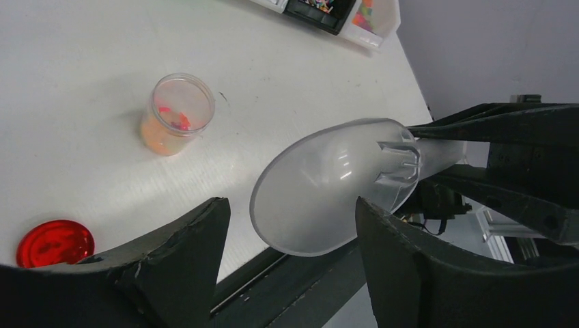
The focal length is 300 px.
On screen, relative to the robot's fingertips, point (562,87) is higher.
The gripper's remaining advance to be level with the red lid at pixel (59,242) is 52 millimeters.
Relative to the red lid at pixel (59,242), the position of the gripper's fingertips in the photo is higher.
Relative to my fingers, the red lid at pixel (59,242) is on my left.
